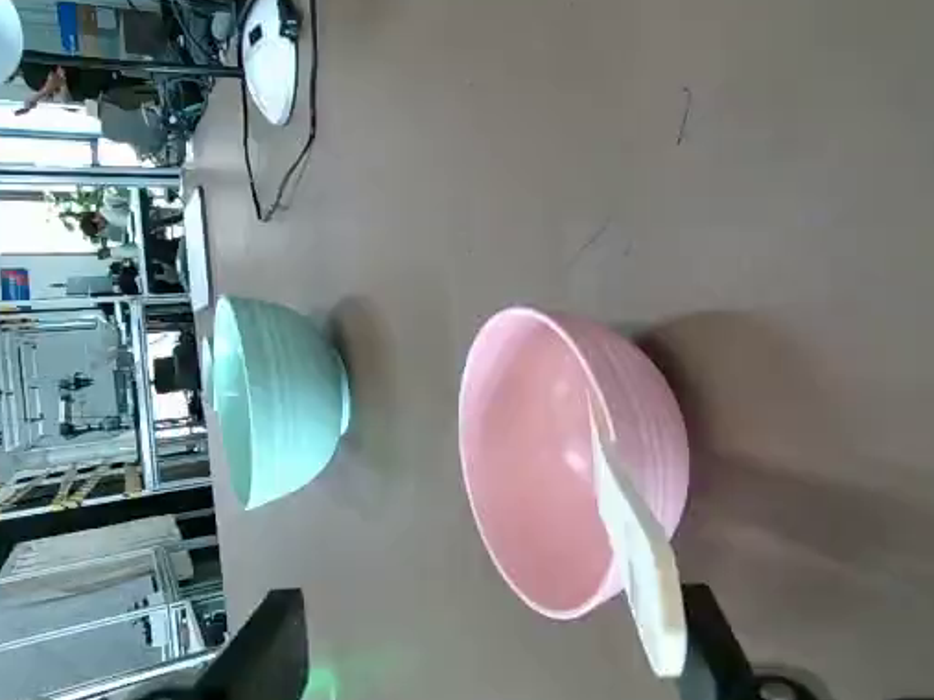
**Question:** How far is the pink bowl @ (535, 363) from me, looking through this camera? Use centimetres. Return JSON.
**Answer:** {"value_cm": 31.6}

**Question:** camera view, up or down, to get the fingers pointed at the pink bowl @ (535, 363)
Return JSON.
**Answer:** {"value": "up"}

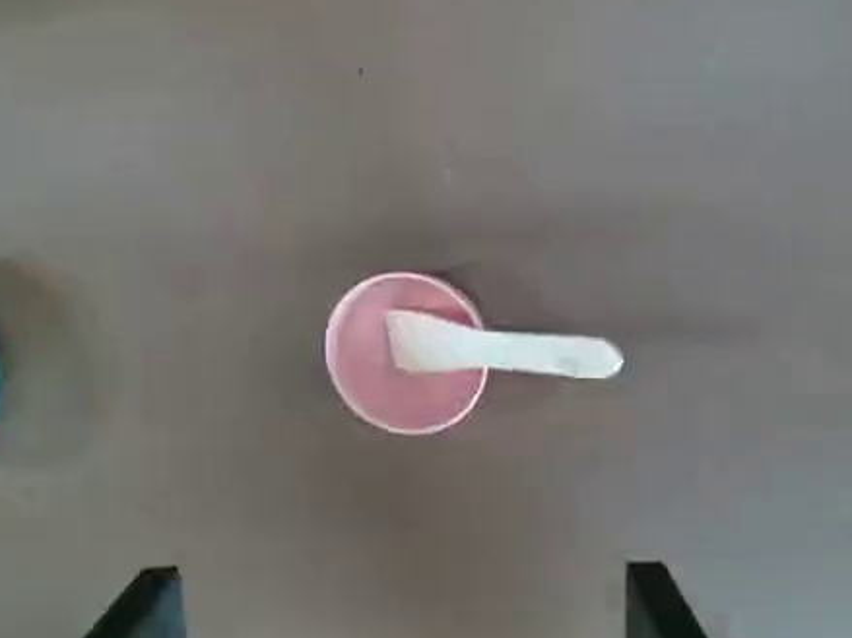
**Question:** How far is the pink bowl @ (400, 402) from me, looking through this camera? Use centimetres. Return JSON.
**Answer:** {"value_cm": 56.8}

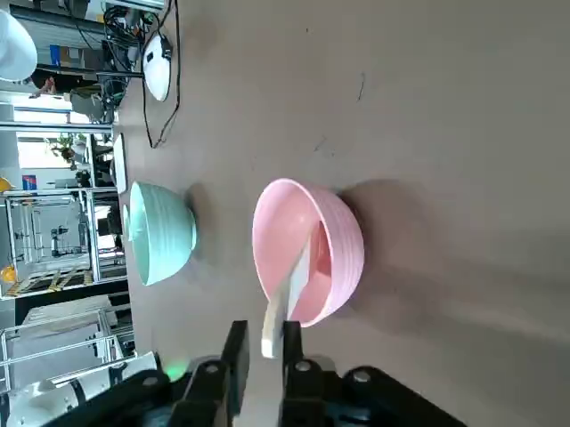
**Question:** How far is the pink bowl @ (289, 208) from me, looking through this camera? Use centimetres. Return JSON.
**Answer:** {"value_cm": 31.8}

